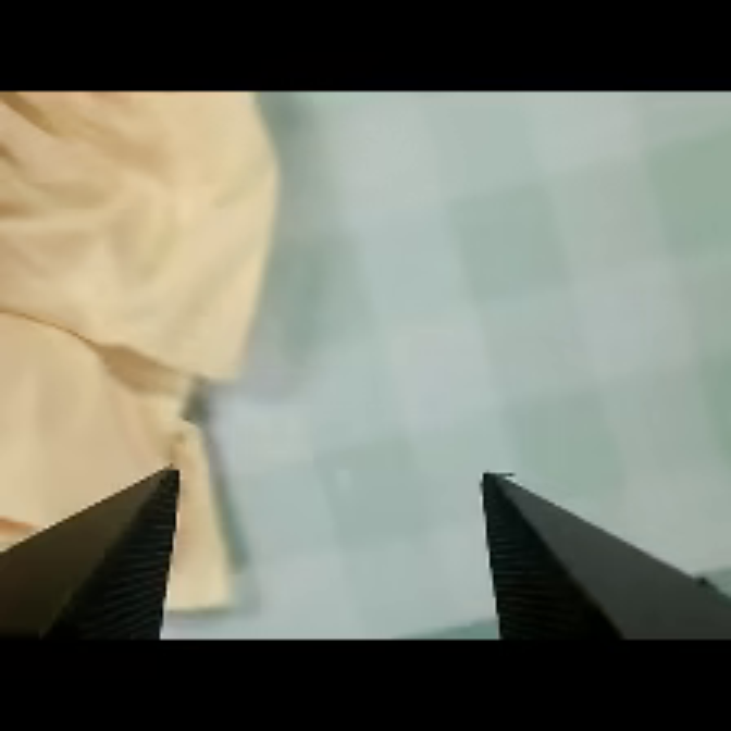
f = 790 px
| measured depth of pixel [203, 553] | 318mm |
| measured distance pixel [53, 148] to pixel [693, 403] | 263mm |
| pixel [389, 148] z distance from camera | 296mm |
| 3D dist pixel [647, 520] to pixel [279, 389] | 153mm |
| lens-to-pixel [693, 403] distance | 300mm |
